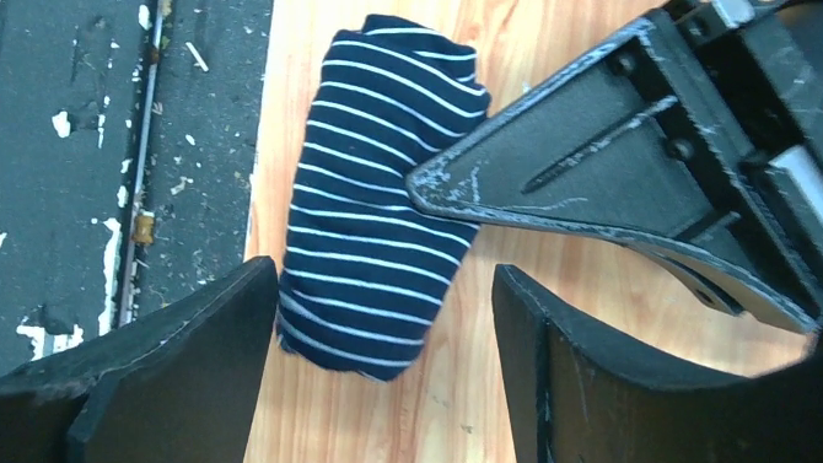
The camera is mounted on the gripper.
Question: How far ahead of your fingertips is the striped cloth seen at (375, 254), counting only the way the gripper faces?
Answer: Around 9 mm forward.

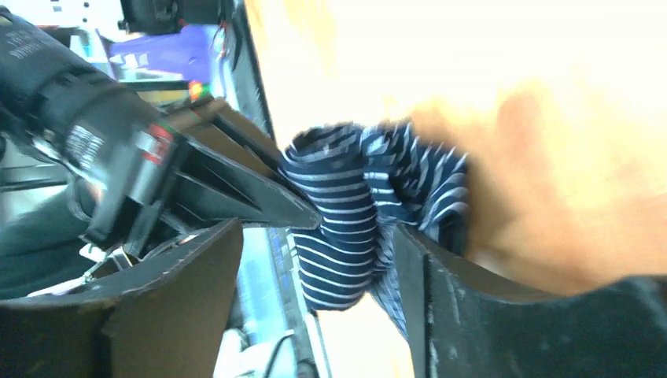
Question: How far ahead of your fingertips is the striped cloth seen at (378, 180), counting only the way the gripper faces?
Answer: Around 16 mm forward.

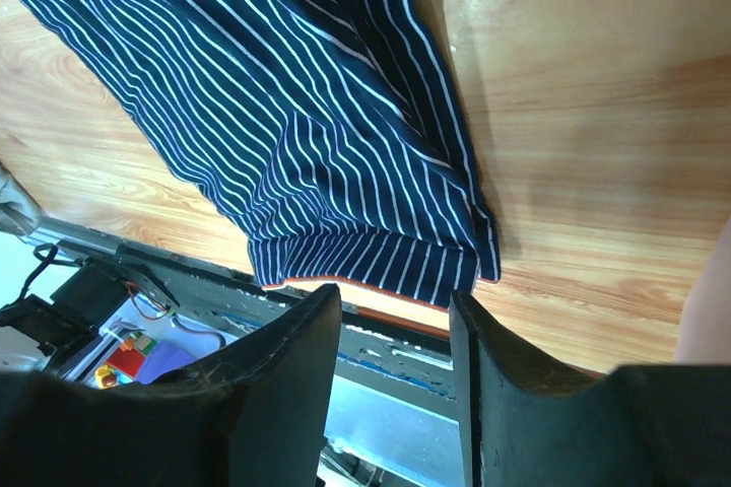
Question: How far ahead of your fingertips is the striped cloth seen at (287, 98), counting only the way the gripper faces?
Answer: Around 63 mm forward.

